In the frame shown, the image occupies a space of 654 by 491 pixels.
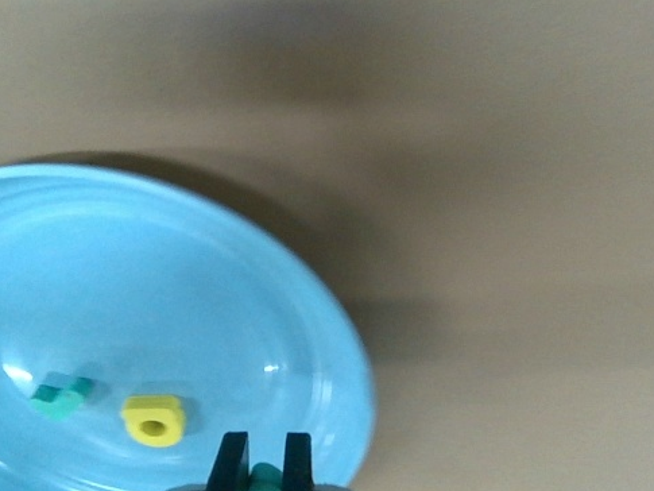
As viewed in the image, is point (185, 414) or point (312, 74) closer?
point (312, 74)

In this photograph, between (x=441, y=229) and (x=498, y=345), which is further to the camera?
(x=498, y=345)

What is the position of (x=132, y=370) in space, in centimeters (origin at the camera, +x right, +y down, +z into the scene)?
(-8.1, 5.2, 21.2)

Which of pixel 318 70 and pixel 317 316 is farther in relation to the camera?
pixel 317 316

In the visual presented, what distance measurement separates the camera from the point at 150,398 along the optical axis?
8.53 inches

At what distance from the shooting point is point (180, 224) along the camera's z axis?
17.6 cm

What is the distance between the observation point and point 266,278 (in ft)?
0.60

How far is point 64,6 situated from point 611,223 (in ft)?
0.61

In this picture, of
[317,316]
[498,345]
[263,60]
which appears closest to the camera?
[263,60]

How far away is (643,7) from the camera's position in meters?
0.15

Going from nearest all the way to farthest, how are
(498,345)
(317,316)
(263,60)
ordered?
(263,60) < (317,316) < (498,345)

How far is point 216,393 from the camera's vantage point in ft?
0.71

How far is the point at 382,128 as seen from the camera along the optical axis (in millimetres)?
166

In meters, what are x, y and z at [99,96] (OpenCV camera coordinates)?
(-0.071, -0.047, 0.160)

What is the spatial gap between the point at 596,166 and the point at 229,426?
0.17 m

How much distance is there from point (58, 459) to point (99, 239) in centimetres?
12.4

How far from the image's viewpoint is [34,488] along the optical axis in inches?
9.19

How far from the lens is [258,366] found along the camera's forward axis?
0.684ft

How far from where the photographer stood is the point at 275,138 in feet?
0.55

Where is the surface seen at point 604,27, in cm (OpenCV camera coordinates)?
(7.7, -6.1, 15.1)

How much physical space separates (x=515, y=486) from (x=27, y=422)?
23.0cm

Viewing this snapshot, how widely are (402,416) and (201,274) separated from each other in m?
0.11
